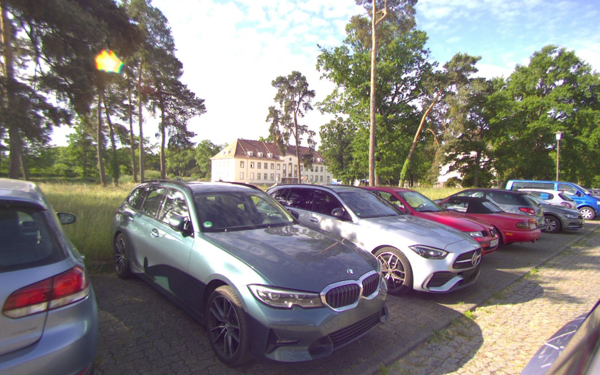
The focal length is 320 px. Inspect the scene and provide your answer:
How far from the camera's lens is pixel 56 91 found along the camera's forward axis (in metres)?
6.40

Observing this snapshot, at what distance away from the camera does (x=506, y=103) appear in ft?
167

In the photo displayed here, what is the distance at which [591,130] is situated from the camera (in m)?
53.7

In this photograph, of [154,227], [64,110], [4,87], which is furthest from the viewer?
[4,87]

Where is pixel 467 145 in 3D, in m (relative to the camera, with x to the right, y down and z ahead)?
(27.99, -6.76, 54.17)

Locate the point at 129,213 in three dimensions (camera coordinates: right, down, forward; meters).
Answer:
(-2.48, 0.36, 4.65)

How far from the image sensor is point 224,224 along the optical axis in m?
4.62

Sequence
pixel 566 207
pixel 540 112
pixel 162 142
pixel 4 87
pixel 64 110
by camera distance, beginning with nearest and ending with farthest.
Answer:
pixel 64 110, pixel 4 87, pixel 566 207, pixel 162 142, pixel 540 112

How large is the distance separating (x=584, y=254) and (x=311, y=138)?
179ft

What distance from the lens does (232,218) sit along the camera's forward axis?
189 inches

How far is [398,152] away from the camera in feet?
165

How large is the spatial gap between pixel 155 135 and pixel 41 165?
5735cm

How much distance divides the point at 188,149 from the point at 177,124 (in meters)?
3.79

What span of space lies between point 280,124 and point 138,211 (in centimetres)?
5648

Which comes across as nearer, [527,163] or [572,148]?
[527,163]

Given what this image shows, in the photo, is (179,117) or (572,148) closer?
(179,117)

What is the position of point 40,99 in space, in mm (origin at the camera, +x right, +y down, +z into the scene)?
(-5040, -1641, 6173)

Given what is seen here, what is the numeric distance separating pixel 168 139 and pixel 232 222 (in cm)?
4610

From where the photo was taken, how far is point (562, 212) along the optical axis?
11210 mm

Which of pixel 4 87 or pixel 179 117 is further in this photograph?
pixel 179 117

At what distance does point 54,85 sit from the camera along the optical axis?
629 cm

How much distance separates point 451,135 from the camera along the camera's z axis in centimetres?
4601

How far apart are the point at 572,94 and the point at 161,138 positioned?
216ft
